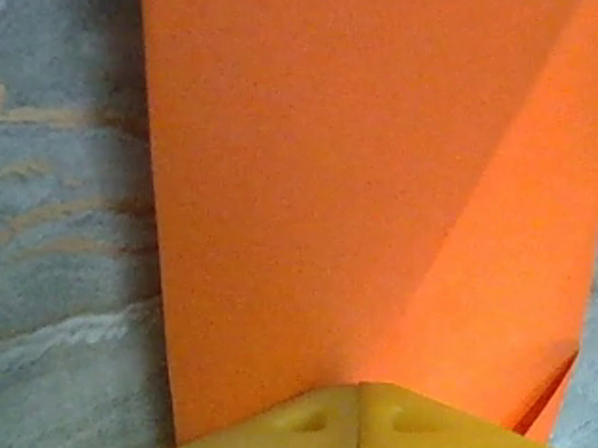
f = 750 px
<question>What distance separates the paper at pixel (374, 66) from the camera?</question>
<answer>Looks like 8.0 cm.</answer>
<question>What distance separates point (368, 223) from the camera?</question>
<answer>Looks like 8.7 cm.</answer>
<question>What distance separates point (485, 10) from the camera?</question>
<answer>Looks like 9.0 cm.</answer>
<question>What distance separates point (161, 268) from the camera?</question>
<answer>Looks like 7.2 cm.</answer>
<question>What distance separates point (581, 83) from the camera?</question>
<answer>Looks like 11.4 cm.</answer>
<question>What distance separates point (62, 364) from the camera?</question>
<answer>Looks like 7.0 cm.</answer>
